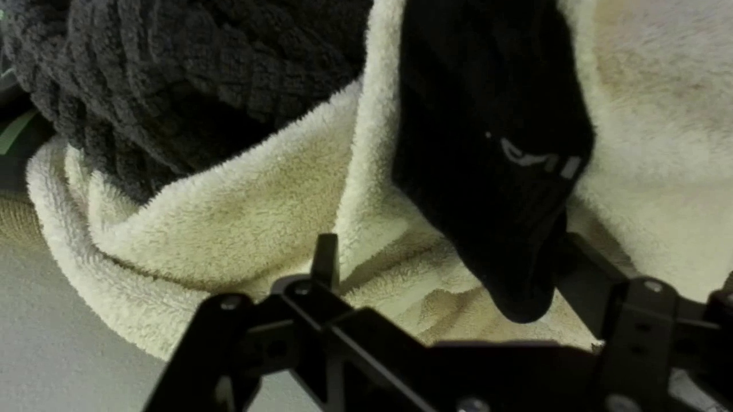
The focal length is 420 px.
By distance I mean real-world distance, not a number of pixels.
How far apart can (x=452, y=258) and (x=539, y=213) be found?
3.36 inches

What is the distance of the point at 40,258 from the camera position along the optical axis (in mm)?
590

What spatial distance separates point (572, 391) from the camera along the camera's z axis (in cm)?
8.2

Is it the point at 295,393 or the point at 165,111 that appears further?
the point at 295,393

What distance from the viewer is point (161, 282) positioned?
8.21 inches

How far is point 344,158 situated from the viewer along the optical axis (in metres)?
0.19

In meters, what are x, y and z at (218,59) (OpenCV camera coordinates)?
(-0.064, -0.063, 0.178)

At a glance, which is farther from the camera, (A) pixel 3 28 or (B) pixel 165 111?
(A) pixel 3 28

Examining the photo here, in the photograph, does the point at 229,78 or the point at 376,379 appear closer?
the point at 376,379

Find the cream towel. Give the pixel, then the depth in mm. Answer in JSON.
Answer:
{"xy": [246, 224], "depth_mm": 201}

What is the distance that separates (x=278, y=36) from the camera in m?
0.19

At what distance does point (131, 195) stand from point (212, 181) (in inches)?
2.51

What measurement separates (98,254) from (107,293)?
0.87 inches

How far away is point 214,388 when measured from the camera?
81mm

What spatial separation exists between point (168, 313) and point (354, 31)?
0.545 feet

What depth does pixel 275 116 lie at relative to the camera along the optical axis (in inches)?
8.00

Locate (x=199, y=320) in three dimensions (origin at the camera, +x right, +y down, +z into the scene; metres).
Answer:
(-0.041, 0.027, 0.102)

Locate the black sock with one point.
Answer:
(493, 138)

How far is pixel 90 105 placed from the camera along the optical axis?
19.4 cm
